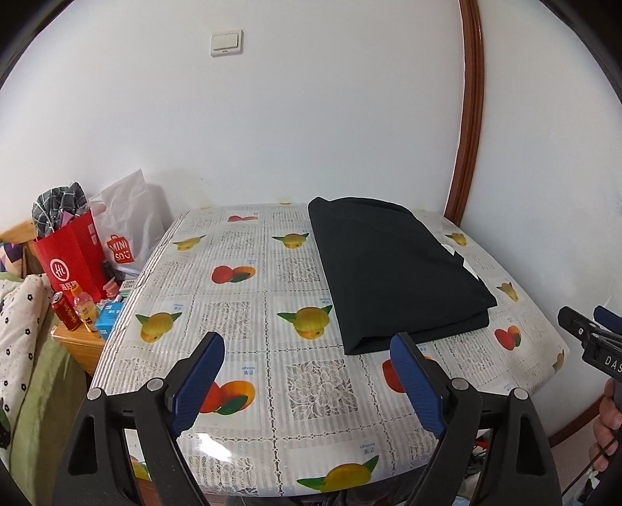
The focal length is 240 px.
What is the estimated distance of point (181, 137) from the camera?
53.7 centimetres

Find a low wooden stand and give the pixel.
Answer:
(78, 338)

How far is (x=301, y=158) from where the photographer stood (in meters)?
0.639

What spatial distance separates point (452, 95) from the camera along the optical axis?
539 mm

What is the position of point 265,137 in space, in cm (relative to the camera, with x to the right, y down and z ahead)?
(-11.8, -37.0, 58.7)

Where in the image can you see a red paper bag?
(70,264)

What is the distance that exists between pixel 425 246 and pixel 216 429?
1.422 feet

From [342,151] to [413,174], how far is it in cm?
26.3

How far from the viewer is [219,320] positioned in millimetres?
333

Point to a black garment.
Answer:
(392,272)

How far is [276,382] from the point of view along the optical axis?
0.259 m

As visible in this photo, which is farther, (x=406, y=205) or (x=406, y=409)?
(x=406, y=205)

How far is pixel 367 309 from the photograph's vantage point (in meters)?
0.305

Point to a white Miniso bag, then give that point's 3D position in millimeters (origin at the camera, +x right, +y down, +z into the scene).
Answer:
(124, 233), at (-524, -104, 528)

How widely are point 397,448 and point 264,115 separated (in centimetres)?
74.6

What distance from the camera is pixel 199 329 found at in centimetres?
31.4

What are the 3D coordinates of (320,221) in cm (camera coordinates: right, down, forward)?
(2.8, -10.3, 50.1)

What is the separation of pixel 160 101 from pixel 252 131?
1.005 feet

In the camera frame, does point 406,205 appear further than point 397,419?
Yes

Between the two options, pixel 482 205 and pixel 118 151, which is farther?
pixel 482 205

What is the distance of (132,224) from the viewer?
539 millimetres

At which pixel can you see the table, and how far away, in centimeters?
[248,311], 35.2 centimeters
